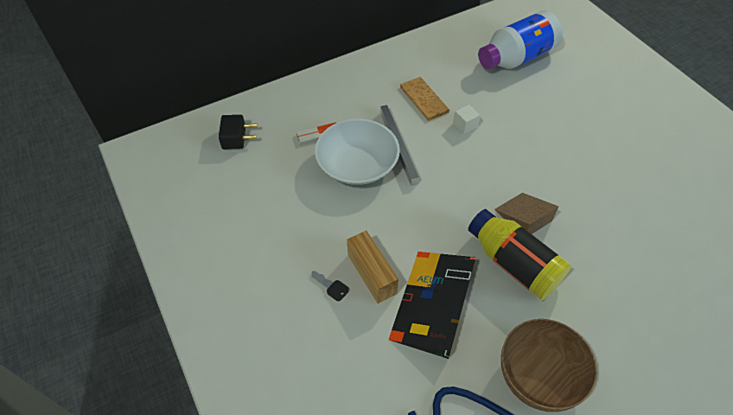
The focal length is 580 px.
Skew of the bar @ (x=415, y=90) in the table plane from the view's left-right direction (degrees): 62°
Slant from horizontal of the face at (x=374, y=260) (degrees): 0°
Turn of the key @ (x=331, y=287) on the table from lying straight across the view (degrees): 39°
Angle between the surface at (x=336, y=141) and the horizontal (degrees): 45°
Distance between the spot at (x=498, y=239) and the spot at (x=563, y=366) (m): 0.13 meters
